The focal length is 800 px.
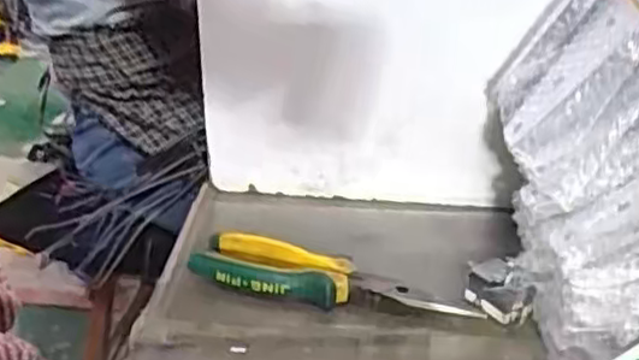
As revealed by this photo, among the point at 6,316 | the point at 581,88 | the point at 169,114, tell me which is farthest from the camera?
the point at 169,114

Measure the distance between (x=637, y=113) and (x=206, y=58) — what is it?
327 mm

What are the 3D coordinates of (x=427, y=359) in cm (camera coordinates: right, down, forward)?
(6.6, 10.9, 47.3)

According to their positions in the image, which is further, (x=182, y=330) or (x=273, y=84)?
(x=273, y=84)

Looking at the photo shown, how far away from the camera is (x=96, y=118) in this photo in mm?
1136

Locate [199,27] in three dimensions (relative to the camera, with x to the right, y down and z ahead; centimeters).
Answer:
(-8.9, -11.4, 62.7)

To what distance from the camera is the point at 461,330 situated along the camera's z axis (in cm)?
50.2

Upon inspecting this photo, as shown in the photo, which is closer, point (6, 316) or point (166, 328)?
point (6, 316)

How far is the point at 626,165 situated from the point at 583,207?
1.43 inches

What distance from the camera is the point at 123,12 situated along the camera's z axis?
3.525 feet

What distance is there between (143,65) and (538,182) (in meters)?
0.73

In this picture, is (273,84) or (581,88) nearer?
(581,88)

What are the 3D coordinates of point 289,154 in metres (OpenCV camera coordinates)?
(-0.024, -0.020, 0.660)

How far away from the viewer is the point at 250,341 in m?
0.49

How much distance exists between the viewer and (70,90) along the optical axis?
3.791ft

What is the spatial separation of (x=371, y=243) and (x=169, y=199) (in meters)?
0.21

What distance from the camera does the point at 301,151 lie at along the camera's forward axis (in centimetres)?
65.4

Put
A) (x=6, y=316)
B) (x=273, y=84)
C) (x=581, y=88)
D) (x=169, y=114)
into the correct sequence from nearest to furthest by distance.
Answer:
(x=6, y=316), (x=581, y=88), (x=273, y=84), (x=169, y=114)

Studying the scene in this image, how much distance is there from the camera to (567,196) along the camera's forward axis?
496 mm

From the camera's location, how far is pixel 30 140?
2.54m

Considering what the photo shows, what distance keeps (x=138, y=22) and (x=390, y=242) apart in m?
0.61

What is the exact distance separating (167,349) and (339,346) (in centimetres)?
10.3

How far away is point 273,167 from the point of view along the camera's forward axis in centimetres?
67.4
